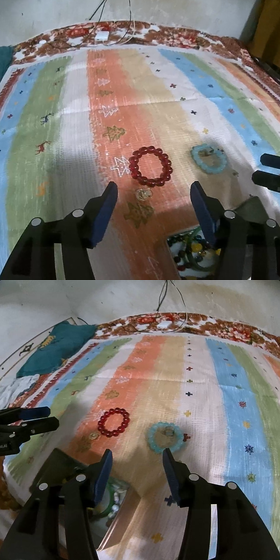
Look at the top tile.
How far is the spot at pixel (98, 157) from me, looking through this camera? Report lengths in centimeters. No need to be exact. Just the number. 24
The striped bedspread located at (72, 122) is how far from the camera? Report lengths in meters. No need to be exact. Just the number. 0.29
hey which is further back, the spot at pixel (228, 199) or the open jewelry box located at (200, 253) spot at pixel (228, 199)
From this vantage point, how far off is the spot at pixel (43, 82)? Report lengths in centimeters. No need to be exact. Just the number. 38
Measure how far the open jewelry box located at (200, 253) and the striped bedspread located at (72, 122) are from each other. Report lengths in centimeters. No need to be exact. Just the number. 32
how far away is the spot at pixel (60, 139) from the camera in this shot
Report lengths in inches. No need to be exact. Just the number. 10
